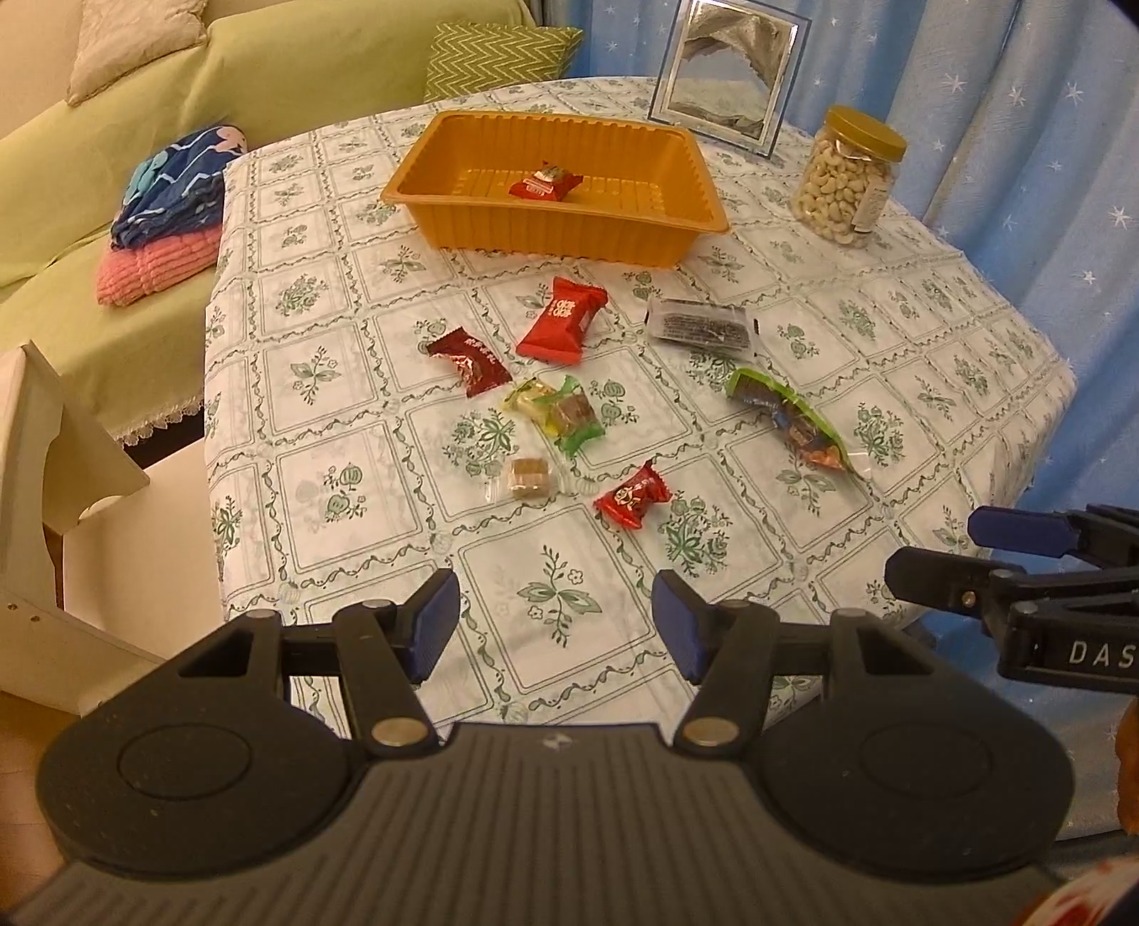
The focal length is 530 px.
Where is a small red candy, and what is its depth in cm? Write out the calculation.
Pixel: (631, 499)
Opposite edges: (611, 518), (662, 480)
Size in pixels = √((662 - 611)² + (518 - 480)²) = 64 px
True size ≈ 3.5 cm
Distance from the camera = focal length × true size / size in pixels = 530 × 3.5 / 64 = 29.0 cm
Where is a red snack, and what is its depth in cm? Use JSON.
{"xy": [555, 339], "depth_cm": 34.8}
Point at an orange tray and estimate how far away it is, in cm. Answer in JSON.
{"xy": [646, 197], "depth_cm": 49.9}
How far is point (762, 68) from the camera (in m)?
0.516
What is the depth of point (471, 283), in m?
0.399
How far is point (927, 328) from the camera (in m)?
0.424
